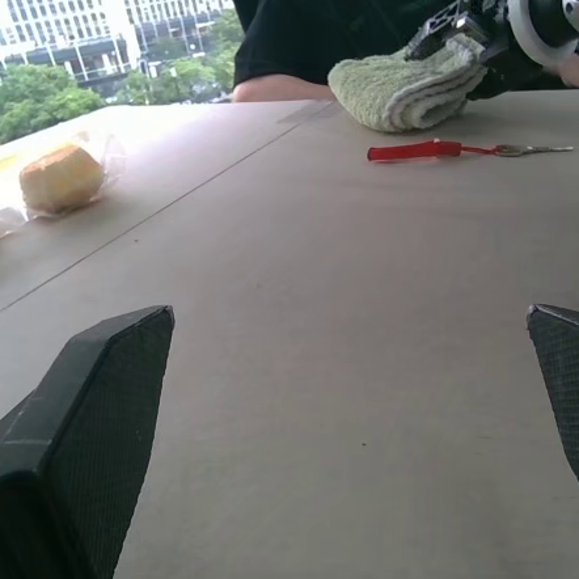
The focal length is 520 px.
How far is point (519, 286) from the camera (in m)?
0.22
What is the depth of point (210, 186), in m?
0.40
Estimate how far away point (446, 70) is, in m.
0.40
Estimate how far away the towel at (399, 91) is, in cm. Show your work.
True span ≈ 12.5 cm
Opposite edges: (342, 104), (485, 72)
Span in the image = √((485 − 342)² + (104 − 72)²) = 147 px
Depth = focal length × true span ÷ span in the image = 520 × 12.5 ÷ 147 = 44.2 cm
